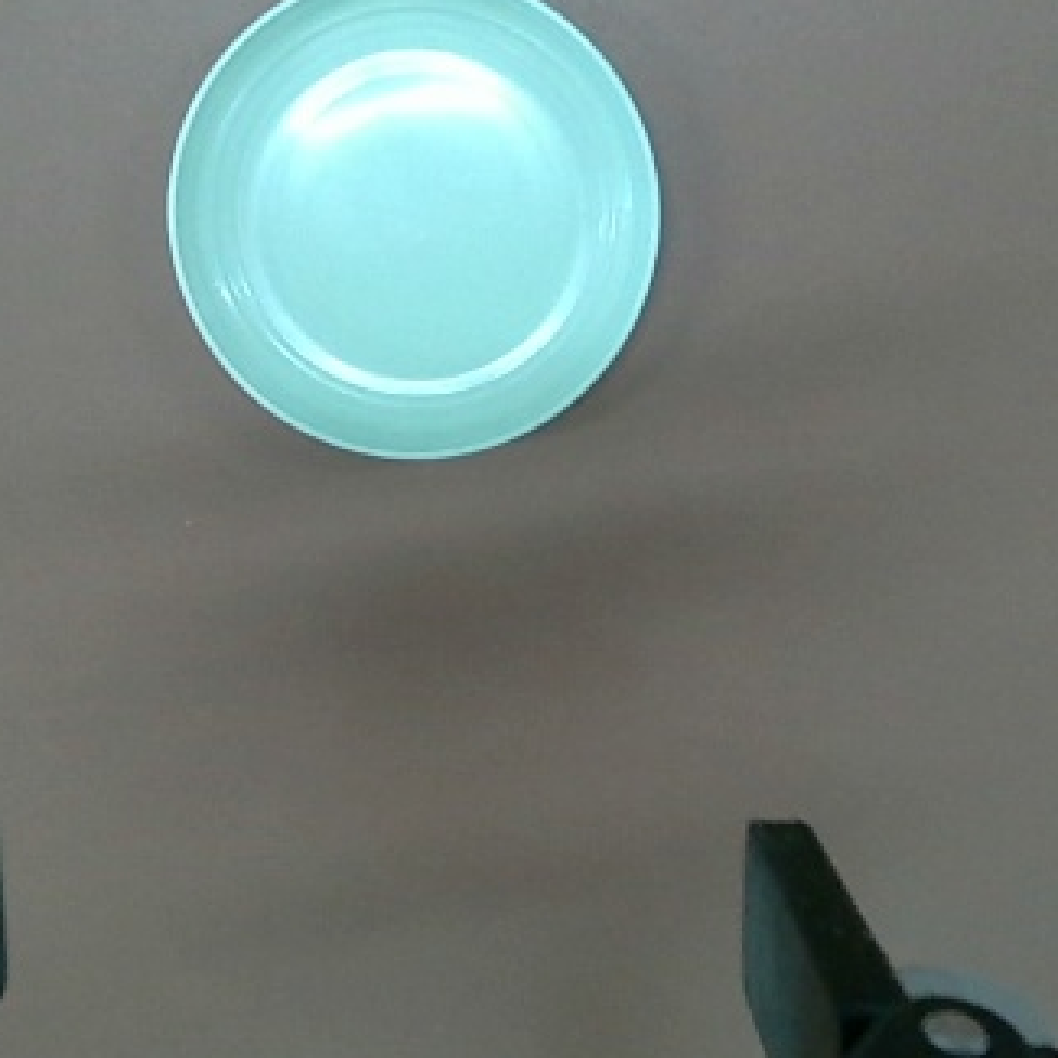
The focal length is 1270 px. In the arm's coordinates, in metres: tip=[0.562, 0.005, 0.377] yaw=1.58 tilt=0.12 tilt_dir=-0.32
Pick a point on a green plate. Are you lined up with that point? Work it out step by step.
Green plate: pixel (415, 164)
Spot straight below the gripper: (467, 336)
Offset right in the image ≈ -0.020 m
Offset up in the image ≈ 0.072 m
Image right, in the arm's axes = (cos(yaw), sin(yaw)) = (cos(1.58), sin(1.58)) = (-0.009, 1.000)
Image up, in the arm's axes = (-sin(yaw), cos(yaw)) = (-1.000, -0.009)
Move = offset right × image right + offset up × image up = -0.020 × (-0.009, 1.000) + 0.072 × (-1.000, -0.009) = (-0.072, -0.021) m
New position = tip + move = (0.562, 0.005) + (-0.072, -0.021) = (0.490, -0.016) m
Length of the move = √((-0.072)² + (-0.021)²) = 0.075 m
Lined up (within 0.02 m)? 0.075 ≥ 0.02, so no
